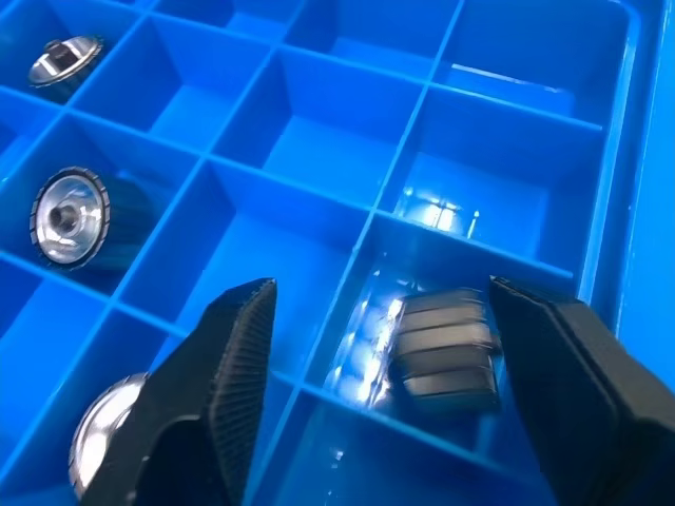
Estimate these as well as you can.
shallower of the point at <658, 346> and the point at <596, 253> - the point at <658, 346>
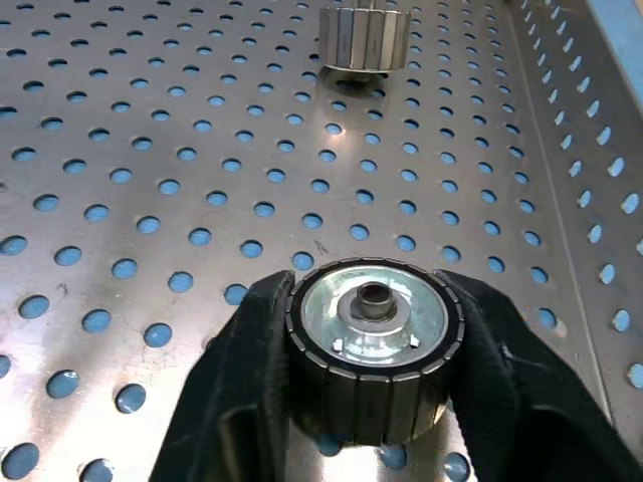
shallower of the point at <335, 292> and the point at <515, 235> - the point at <335, 292>
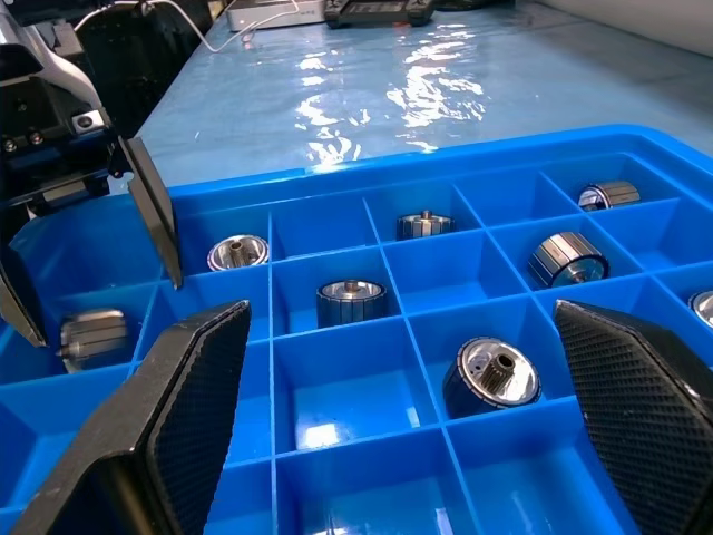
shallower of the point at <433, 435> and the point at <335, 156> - the point at <433, 435>
